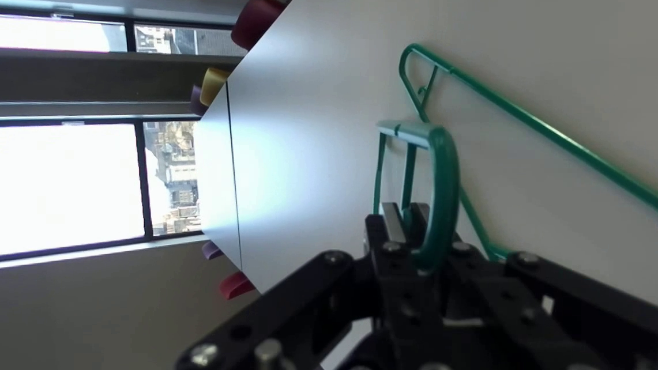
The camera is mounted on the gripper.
**Estimate the true distance between the spot at (562, 260) and the spot at (49, 300). Report lengths in m. Roughly is fine. Digits only.**
3.5

**If I'm looking through this camera, how far away is the spot at (49, 300) in m? Roughly is fine. Digits only.**
2.9

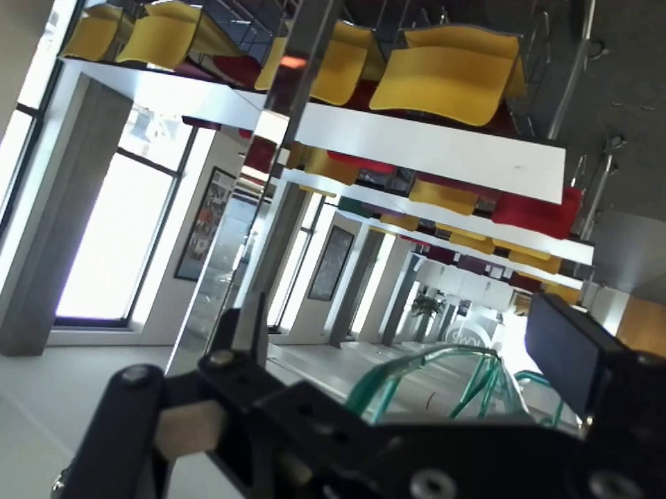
**Estimate the true distance between the spot at (311, 251) and the spot at (585, 64). Report lengths in m. Roughly is fine. Digits only.**
5.0

**If I'm looking through this camera, how far away is the spot at (380, 190) in m? Roughly is fine. Digits only.**
3.9

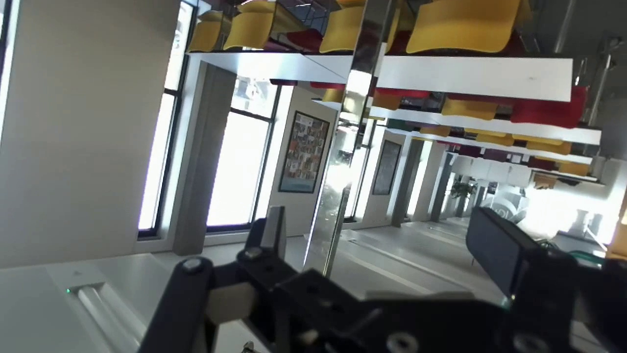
**Estimate the true distance between the spot at (18, 139) and the spot at (119, 146). Report lengths in m. Roughly is fine. Digits only.**
0.7

**If I'm looking through this camera, how far away is the spot at (369, 262) in m? Roughly is fine. Digits only.**
3.9

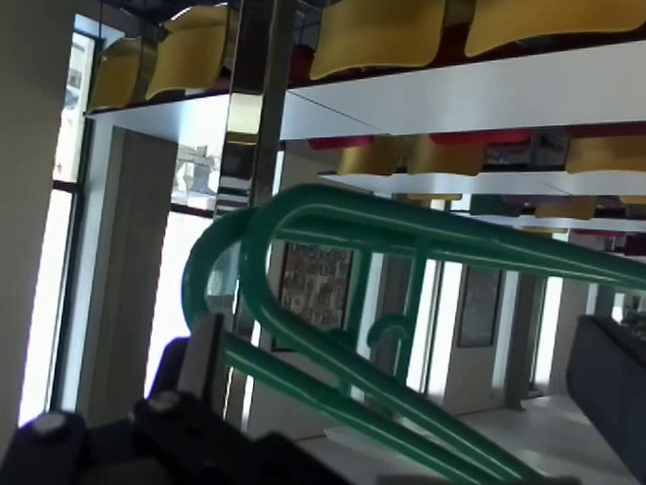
**Estimate the true distance between the spot at (45, 95) and the spot at (440, 162). Report lengths in m. Roughly is fine. Digits only.**
2.3

**If I'm looking through this camera, how far away is the spot at (440, 162) in m? Roughly is fine. Digits only.**
3.7

